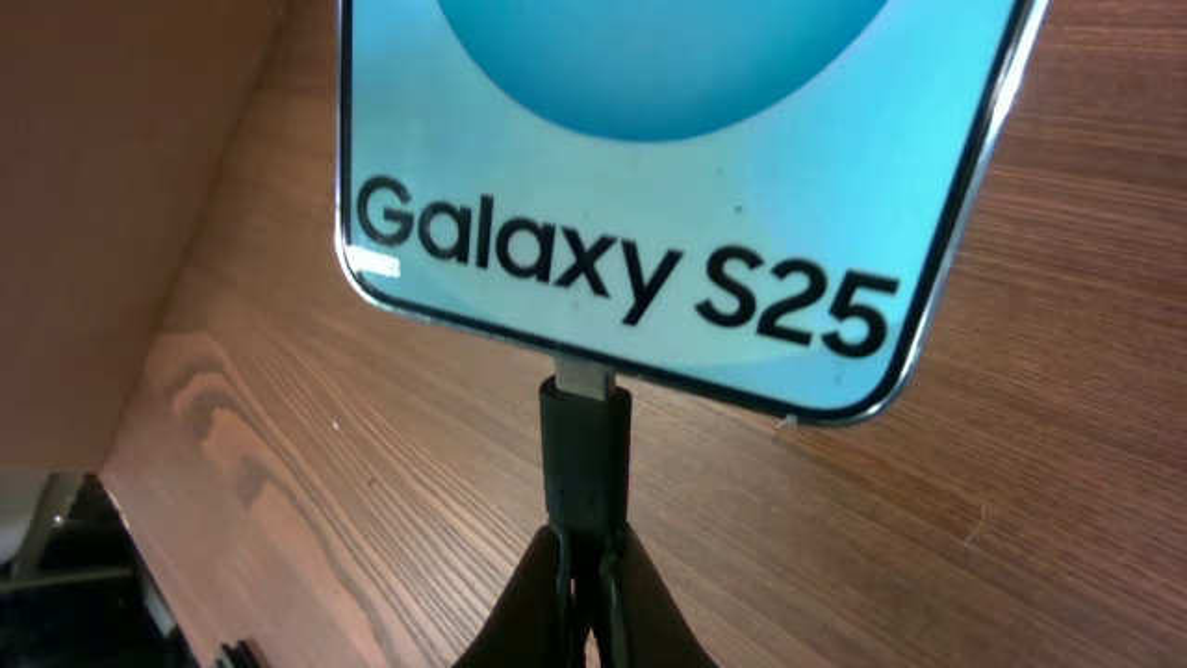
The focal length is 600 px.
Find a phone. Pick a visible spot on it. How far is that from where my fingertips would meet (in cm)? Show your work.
Where the fingertips would meet: at (586, 553), depth: about 9.5 cm
Phone: at (661, 179), depth: about 5.9 cm
Forward = object depth - fingertip depth = 5.9 - 9.5 = -3.6 cm
Right of the fingertips: about 0.7 cm
Down from the fingertips: about -5.0 cm
Distance = sqrt(forward^2 + right^2 + down^2) = sqrt((-3.6)^2 + 0.7^2 + (-5.0)^2) = 6.2 cm
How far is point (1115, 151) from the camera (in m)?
0.24
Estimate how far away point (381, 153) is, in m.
0.07
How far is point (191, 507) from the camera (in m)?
0.59
